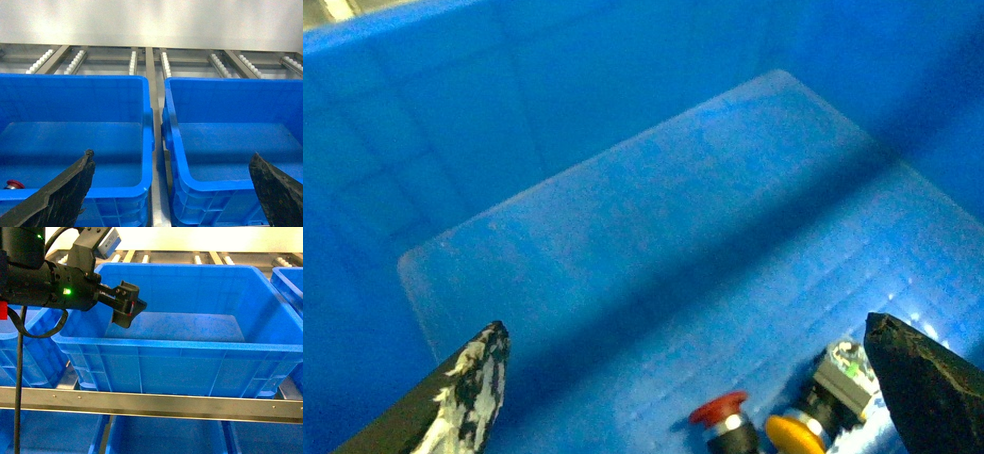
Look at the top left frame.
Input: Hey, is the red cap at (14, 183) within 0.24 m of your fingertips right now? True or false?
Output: False
